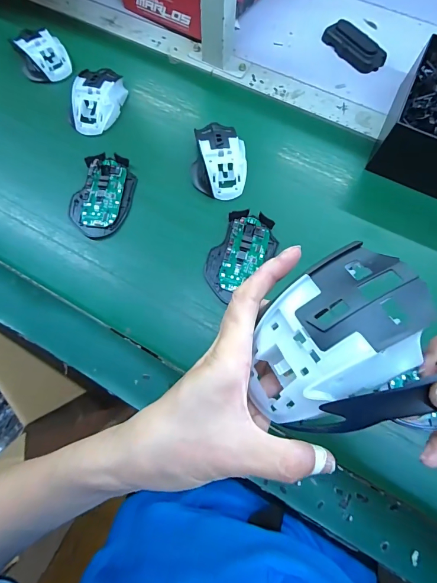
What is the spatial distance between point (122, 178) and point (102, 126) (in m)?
0.093

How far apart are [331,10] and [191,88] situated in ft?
1.012

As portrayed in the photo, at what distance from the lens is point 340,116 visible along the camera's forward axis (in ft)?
1.540

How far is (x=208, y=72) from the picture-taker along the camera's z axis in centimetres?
48.7

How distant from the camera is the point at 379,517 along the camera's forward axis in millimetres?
345

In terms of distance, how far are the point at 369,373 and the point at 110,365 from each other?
0.280 m

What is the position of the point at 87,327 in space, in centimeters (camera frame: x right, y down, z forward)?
(-14.7, 3.7, 38.6)

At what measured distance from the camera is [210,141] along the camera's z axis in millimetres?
414

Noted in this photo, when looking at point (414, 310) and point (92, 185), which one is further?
point (92, 185)

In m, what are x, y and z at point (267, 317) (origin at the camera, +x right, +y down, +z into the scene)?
(0.028, 0.013, 0.198)

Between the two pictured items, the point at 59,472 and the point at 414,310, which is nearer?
the point at 414,310

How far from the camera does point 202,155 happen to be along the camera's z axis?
0.407 meters

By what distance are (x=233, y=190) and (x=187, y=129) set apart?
0.131 m

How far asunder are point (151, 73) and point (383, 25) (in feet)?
1.342

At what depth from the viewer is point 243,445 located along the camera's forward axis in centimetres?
18.2

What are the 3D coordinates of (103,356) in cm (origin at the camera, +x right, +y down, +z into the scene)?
(-12.5, 6.6, 37.9)

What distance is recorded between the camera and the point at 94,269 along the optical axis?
40.1 cm

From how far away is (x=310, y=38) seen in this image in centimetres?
51.4

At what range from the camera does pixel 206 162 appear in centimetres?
40.7

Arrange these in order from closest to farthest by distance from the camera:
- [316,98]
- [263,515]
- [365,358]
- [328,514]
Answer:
1. [365,358]
2. [328,514]
3. [263,515]
4. [316,98]

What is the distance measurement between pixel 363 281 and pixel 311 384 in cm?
5.9

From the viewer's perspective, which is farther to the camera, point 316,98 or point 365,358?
point 316,98

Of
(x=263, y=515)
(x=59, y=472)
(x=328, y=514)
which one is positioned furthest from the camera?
(x=263, y=515)
